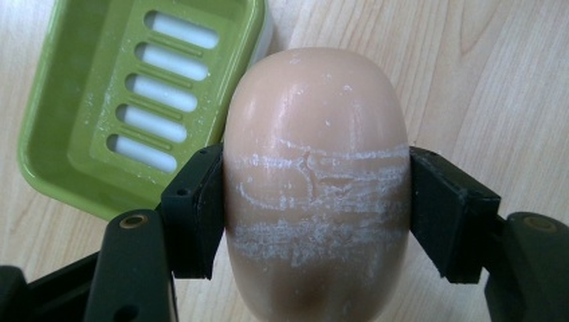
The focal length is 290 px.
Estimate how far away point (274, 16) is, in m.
0.154
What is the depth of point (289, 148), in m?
0.068
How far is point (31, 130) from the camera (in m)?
0.134
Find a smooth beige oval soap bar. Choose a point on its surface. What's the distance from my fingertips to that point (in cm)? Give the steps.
Where the fingertips would meet: at (309, 180), depth ≈ 11.4 cm
Smooth beige oval soap bar: at (317, 149), depth ≈ 6.8 cm
Ahead = object depth − fingertip depth = 6.8 − 11.4 = -4.6 cm
Right of the fingertips ≈ -0.2 cm
Down from the fingertips ≈ -1.0 cm
Straight-line distance = √(ahead² + right² + down²) = √((-4.6)² + (-0.2)² + (-1.0)²) = 4.7 cm
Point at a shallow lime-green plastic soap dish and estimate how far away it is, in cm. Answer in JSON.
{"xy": [146, 59], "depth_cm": 15.6}
